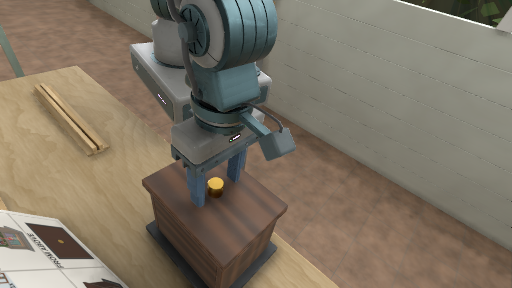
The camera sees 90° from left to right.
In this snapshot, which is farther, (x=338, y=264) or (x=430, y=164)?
(x=430, y=164)

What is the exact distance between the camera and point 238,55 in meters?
0.216

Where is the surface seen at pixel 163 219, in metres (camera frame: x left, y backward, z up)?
(0.152, -0.423, -0.124)

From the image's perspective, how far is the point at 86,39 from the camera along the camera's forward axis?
2.858m

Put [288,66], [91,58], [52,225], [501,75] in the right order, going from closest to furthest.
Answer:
[52,225]
[501,75]
[288,66]
[91,58]

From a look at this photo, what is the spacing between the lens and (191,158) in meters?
0.271

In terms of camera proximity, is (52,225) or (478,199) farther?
(478,199)

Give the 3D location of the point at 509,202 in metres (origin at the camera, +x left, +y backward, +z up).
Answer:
(-1.423, -1.445, -0.328)

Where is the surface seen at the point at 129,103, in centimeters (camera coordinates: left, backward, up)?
(102.9, -209.4, 33.0)

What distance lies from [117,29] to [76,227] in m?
3.443

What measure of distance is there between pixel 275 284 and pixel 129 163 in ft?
1.350

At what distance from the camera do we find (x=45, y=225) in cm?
41.9

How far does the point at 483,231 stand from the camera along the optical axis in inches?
62.94

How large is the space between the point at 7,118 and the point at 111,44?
2629 millimetres

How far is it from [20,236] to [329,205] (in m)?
1.503

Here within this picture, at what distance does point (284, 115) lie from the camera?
2.256 meters

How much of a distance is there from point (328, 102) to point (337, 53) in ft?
1.171

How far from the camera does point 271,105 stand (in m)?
2.306

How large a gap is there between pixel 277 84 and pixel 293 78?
174 mm

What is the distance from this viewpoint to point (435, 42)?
4.445ft

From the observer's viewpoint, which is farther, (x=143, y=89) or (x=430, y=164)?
(x=143, y=89)

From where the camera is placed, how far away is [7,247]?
0.311 meters

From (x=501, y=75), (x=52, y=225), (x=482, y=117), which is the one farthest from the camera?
(x=482, y=117)
